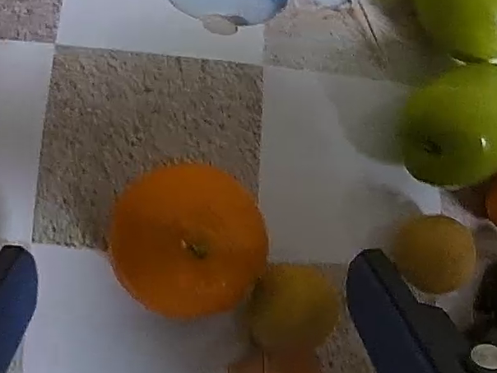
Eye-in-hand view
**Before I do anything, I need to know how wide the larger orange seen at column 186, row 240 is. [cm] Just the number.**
3.9

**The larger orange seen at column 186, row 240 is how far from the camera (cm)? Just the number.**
11.4

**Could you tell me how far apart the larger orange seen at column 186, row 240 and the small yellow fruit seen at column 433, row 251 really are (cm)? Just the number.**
7.7

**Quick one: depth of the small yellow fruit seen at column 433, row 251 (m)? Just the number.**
0.134

